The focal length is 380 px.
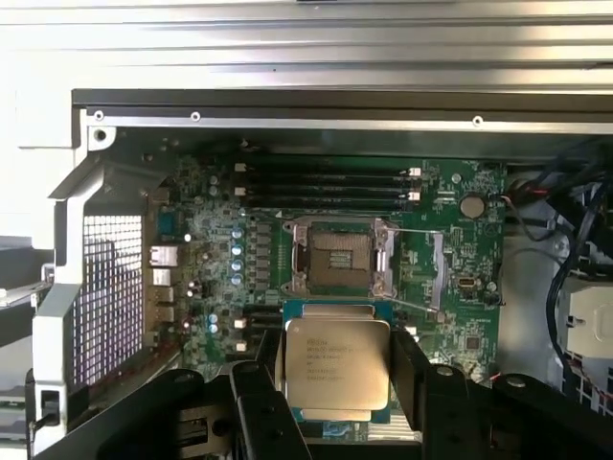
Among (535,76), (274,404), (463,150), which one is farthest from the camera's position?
(463,150)

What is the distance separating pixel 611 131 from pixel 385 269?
18.7 centimetres

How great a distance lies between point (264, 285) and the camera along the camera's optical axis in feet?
1.112

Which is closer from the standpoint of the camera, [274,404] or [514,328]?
[274,404]

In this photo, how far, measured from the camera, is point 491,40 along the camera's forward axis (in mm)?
181

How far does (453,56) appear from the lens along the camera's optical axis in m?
0.182

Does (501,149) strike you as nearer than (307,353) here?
No

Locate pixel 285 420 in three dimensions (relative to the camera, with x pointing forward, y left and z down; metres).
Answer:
(0.079, 0.004, 0.039)

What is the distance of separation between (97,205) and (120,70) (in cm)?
8.2

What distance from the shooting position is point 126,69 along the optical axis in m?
0.189

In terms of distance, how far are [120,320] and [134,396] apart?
206 millimetres

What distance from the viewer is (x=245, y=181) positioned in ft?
1.078

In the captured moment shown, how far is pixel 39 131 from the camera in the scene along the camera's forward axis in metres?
0.193

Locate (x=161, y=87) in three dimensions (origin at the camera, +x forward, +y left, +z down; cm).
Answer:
(18.8, 7.2, -7.4)

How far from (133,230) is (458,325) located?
0.289 metres

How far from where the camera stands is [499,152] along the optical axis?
0.285m

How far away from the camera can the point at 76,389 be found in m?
0.209

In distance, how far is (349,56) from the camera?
18.4 centimetres

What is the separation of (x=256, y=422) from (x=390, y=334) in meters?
0.075

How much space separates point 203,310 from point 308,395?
23.0 cm

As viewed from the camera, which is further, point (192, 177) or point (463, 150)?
point (192, 177)

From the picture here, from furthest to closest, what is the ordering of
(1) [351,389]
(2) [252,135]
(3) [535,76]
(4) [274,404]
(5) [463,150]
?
(5) [463,150]
(2) [252,135]
(3) [535,76]
(1) [351,389]
(4) [274,404]

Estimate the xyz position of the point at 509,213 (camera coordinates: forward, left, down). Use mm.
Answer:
(342, -186, -19)
